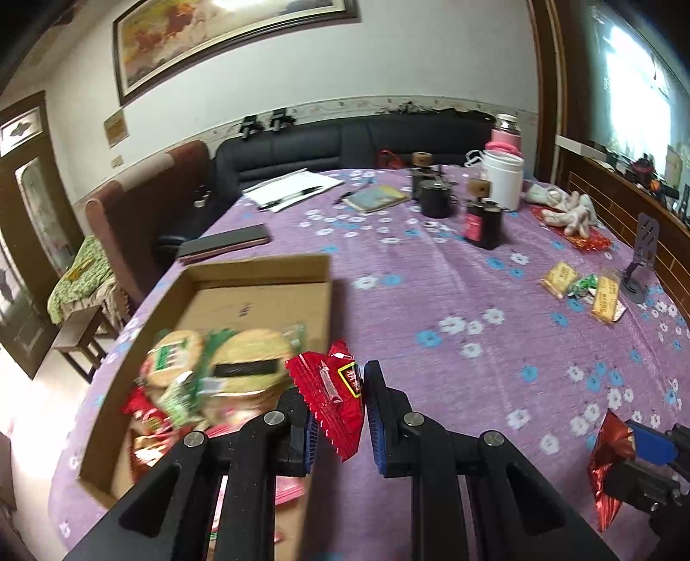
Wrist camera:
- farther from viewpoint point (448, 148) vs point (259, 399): Point (448, 148).
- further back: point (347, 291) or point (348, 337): Point (347, 291).
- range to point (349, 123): 1264mm.
